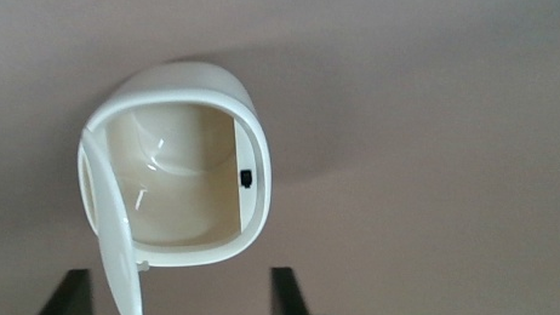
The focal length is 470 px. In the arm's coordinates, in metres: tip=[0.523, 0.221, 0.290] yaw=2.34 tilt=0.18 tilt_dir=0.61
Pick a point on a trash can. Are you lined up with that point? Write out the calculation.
Trash can: at (186, 175)
Spot straight below the gripper: (213, 76)
Error right in the image ≈ -0.027 m
Error up in the image ≈ -0.094 m
Image right, in the arm's axes = (cos(yaw), sin(yaw)) = (cos(2.34), sin(2.34)) = (-0.696, 0.718)
Image up, in the arm's axes = (-sin(yaw), cos(yaw)) = (-0.718, -0.696)
Move = error right · image right + error up · image up = -0.027 · (-0.696, 0.718) + (-0.094) · (-0.718, -0.696) = (0.086, 0.046) m
New position = tip + move = (0.523, 0.221) + (0.086, 0.046) = (0.609, 0.267) m
Distance to move = √(0.086² + 0.046²) = 0.098 m
Lined up (within 0.02 m)? 0.098 ≥ 0.02, so no
